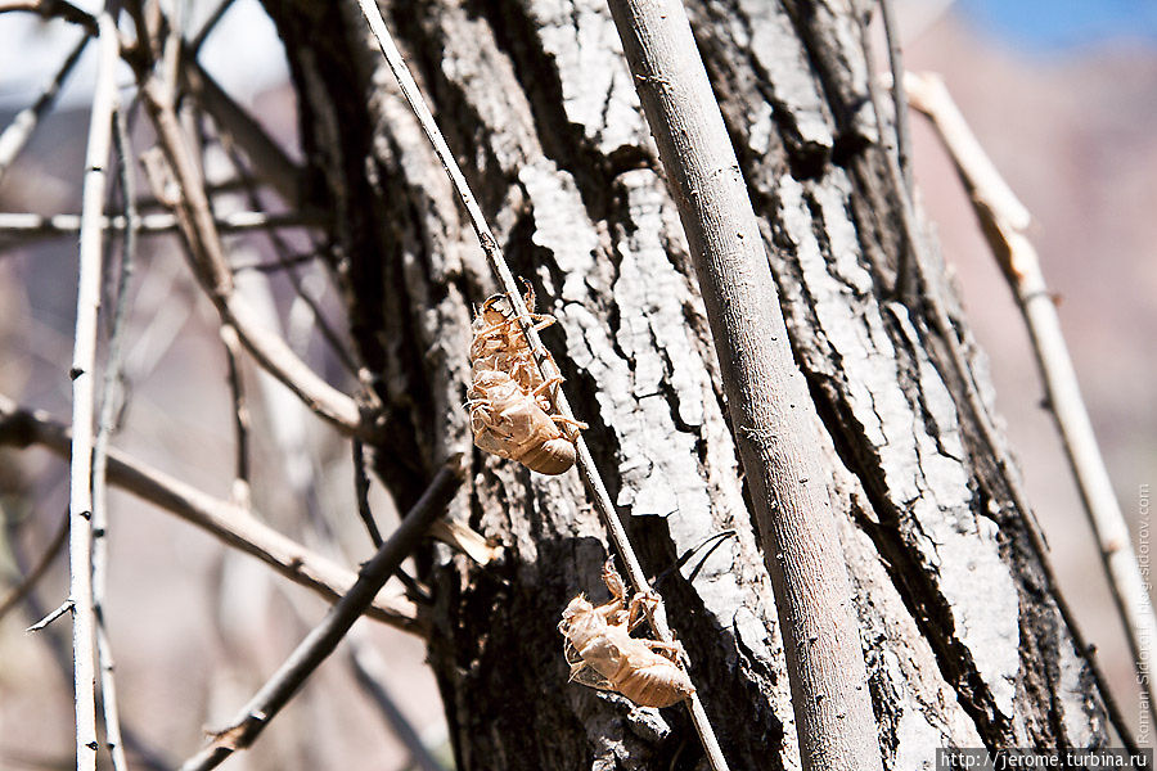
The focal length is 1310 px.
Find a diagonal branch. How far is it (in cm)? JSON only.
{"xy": [223, 275], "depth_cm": 26.1}
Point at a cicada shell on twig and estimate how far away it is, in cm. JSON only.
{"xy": [514, 392], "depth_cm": 19.5}
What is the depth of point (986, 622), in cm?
19.6
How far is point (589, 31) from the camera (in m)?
0.226
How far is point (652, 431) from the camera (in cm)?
20.1
